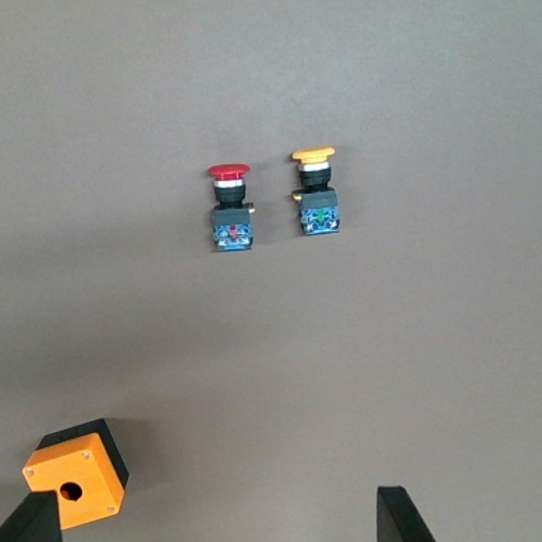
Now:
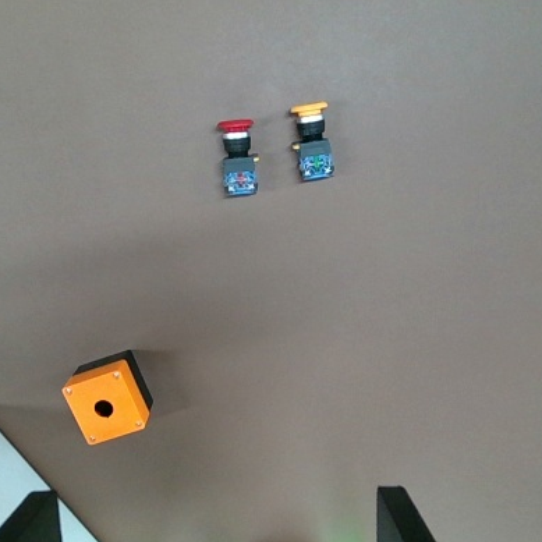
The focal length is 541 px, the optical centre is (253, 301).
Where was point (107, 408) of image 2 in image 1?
[75, 491]
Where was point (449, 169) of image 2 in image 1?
[467, 223]
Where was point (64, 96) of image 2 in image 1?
[30, 133]
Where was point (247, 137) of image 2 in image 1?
[241, 185]
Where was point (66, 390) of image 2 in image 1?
[27, 471]
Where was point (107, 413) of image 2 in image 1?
[75, 496]
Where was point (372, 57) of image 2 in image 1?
[385, 98]
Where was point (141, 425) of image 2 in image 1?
[114, 509]
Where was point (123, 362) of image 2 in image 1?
[94, 436]
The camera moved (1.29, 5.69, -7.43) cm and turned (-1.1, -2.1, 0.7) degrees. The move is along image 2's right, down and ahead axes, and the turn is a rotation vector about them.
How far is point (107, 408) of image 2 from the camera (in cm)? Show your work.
Same point in image 1: (75, 491)
Lens distortion: small
Without the rotation = (75, 491) rotated by (1.1, 2.1, -0.7) degrees = (100, 479)
Shift in y = 479 - 408 = 71 px
Pixels from centre = 479 - 301 = 178 px
Depth = (focal length × move down - pixels from centre × move ahead) / shift = (541 × 5.69 - 178 × (-7.43)) / 71 = (3078.29 - (-1322.54)) / 71 = 4400.83 / 71 = 62.0 cm
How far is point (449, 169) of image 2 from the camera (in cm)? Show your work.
Same point in image 1: (467, 223)
Lens distortion: small
Without the rotation = (467, 223) rotated by (1.1, 2.1, -0.7) degrees = (490, 208)
Shift in x = 490 - 449 = 41 px
Pixels from centre = 490 - 253 = 237 px
Depth = (focal length × move right - pixels from centre × move ahead) / shift = (541 × 1.29 - 237 × (-7.43)) / 41 = (697.89 - (-1760.91)) / 41 = 2458.8 / 41 = 60.0 cm
